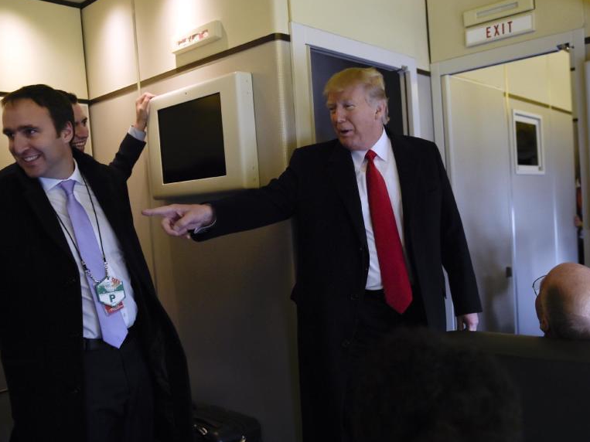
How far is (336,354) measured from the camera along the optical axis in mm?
2199

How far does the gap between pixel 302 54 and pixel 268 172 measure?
541 millimetres

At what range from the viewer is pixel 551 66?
195 inches

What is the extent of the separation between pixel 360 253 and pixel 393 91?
52.5 inches

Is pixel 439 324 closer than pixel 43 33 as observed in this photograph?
Yes

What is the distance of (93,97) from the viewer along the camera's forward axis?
3.49 metres

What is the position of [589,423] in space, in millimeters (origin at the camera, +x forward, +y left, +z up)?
(1070, -558, -384)

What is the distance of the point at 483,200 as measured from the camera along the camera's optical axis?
12.3ft

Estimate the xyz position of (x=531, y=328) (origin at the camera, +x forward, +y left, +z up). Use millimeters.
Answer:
(4409, -1842, -840)

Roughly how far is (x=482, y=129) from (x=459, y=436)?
353 centimetres

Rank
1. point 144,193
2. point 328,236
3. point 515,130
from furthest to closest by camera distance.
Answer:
point 515,130 > point 144,193 > point 328,236

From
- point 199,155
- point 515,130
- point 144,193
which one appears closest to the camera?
point 199,155

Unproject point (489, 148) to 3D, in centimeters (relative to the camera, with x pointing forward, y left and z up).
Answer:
(387, -133, 49)

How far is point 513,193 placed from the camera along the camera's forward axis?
4120mm

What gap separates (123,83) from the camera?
3.26 metres

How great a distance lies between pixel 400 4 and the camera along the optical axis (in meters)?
3.20

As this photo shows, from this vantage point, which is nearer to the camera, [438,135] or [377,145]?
[377,145]

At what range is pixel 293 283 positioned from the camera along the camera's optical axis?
2.49 meters

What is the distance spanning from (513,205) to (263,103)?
7.77ft

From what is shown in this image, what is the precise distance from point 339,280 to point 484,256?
1.94m

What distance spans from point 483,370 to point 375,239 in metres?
1.61

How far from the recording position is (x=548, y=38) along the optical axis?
293 cm
